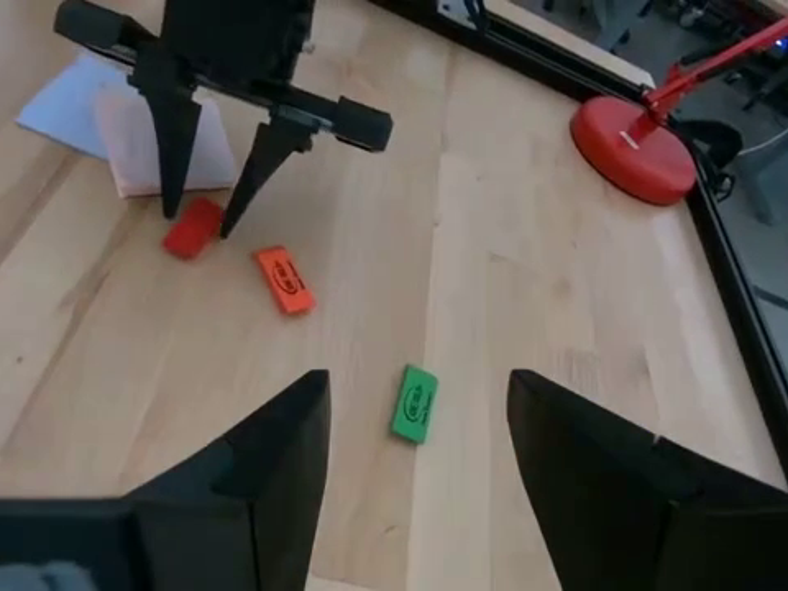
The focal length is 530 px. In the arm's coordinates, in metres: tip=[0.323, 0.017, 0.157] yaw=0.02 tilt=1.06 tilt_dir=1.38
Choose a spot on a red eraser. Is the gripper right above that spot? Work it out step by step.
Red eraser: at (194, 230)
Going straight down, the gripper lands at: (259, 558)
Offset right in the picture ≈ -0.063 m
Offset up in the picture ≈ 0.172 m
Picture right, in the arm's axes = (cos(yaw), sin(yaw)) = (cos(0.02), sin(0.02)) = (1.000, 0.020)
Picture up, in the arm's axes = (-sin(yaw), cos(yaw)) = (-0.020, 1.000)
Move = offset right × picture right + offset up × picture up = -0.063 × (1.000, 0.020) + 0.172 × (-0.020, 1.000) = (-0.066, 0.171) m
New position = tip + move = (0.323, 0.017) + (-0.066, 0.171) = (0.257, 0.188) m
Length of the move = √((-0.066)² + 0.171²) = 0.183 m
Lined up (within 0.02 m)? 0.183 ≥ 0.02, so no
